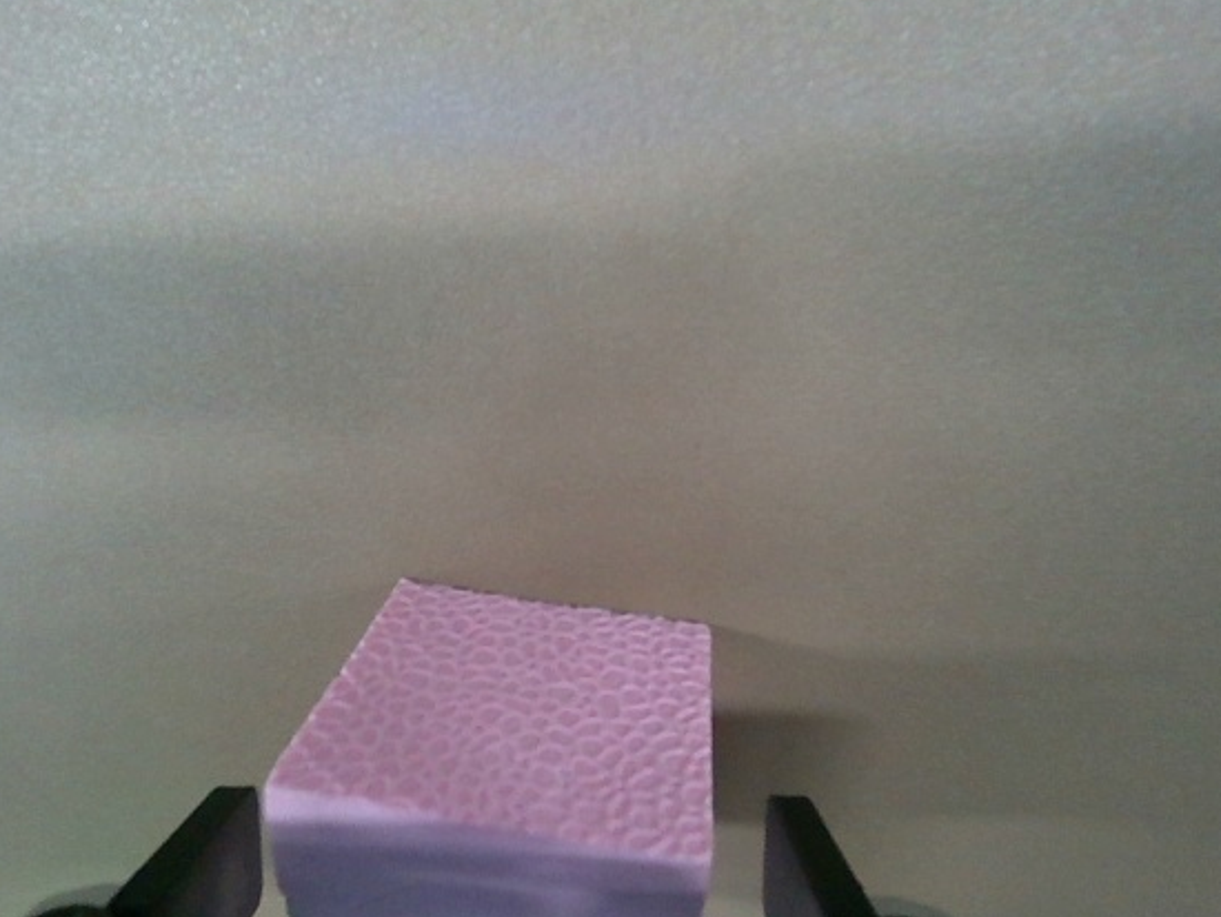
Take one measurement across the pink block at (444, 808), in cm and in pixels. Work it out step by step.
Real span ≈ 5.9 cm
Endpoints: (265, 808), (711, 808)
Apparent span = 711 - 265 = 446 px
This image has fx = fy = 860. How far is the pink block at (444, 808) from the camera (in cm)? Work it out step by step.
Depth = focal length * real span / apparent span = 860 * 5.9 / 446 = 11.4 cm
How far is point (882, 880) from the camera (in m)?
0.177
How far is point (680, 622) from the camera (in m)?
0.159
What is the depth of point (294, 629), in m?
0.173
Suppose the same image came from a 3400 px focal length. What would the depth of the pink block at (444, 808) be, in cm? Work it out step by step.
Depth = focal length * real span / apparent span = 3400 * 5.9 / 446 = 45.0 cm
